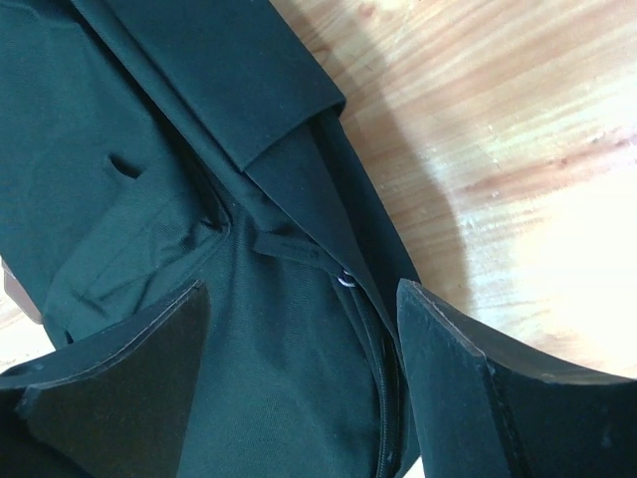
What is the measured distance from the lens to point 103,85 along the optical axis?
22.5 cm

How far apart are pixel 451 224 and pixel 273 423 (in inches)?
5.89

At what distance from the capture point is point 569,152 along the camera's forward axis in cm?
20.3

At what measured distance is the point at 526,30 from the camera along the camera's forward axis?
7.80 inches

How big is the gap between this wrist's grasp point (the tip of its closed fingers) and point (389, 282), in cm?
8.0

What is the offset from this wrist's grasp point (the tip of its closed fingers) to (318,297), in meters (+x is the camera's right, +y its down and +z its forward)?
(0.011, 0.011, 0.055)

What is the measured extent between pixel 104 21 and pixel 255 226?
4.79 inches

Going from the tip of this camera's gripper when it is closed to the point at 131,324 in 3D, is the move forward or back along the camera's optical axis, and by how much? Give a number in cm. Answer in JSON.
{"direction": "back", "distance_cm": 5.1}

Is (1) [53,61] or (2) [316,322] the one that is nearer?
(2) [316,322]

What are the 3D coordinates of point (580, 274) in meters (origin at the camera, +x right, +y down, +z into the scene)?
(0.129, 0.017, 0.214)

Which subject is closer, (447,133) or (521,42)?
(521,42)

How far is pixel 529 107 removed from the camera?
0.676 ft

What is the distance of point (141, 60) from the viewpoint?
0.201 m

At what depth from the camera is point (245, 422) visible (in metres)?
0.248

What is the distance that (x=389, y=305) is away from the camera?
8.32 inches

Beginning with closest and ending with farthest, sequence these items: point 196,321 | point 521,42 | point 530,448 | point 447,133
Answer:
point 530,448 < point 196,321 < point 521,42 < point 447,133

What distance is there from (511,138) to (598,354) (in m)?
0.118

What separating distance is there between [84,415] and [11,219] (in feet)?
1.112

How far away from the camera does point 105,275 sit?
0.254 m

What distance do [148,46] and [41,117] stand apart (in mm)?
120

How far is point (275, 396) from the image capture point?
0.231 metres

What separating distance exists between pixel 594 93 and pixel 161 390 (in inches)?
8.29

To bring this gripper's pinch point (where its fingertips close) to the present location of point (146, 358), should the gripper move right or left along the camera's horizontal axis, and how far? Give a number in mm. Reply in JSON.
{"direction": "left", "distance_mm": 25}

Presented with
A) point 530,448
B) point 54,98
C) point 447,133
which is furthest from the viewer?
point 54,98

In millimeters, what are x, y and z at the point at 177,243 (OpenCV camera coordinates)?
(-73, 2, 218)

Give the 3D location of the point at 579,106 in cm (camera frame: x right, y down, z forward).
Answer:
(11.8, -6.0, 19.6)
